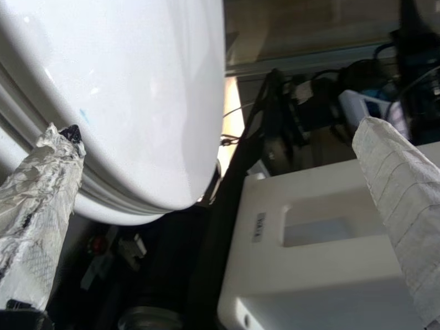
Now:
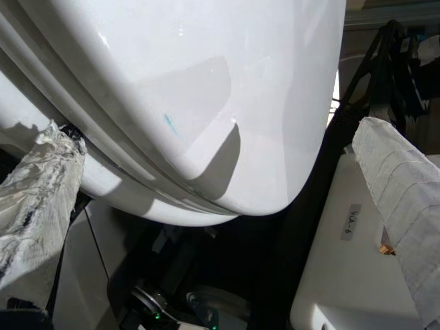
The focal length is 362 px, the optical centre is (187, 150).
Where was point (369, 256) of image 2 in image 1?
[276, 251]
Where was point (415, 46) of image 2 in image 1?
[293, 89]
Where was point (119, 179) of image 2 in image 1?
hidden
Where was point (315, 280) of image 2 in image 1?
[235, 278]
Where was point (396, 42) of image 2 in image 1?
[279, 86]
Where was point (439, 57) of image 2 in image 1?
[311, 97]
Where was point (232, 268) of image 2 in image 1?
[163, 288]
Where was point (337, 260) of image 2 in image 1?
[251, 258]
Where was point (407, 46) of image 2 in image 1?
[287, 89]
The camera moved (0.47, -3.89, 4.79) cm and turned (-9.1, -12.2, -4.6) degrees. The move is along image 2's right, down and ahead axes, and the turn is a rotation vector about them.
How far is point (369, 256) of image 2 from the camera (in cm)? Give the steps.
Same point in image 1: (276, 251)
Lens distortion: small
Corrected for the turn = (276, 251) rotated by (9.1, 12.2, 4.6) degrees = (352, 206)
Shift in y = 206 - 256 = -50 px
Pixels from centre = 206 - 150 = 56 px
Depth = (focal length * move down - pixels from centre * move ahead) / shift = (362 * (-3.89) - 56 * 4.79) / (-50) = (-1408.18 - 268.24) / (-50) = -1676.42 / (-50) = 33.5 cm
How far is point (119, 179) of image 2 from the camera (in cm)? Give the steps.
Same point in image 1: hidden, so can't triangulate
Estimated depth: about 15.4 cm
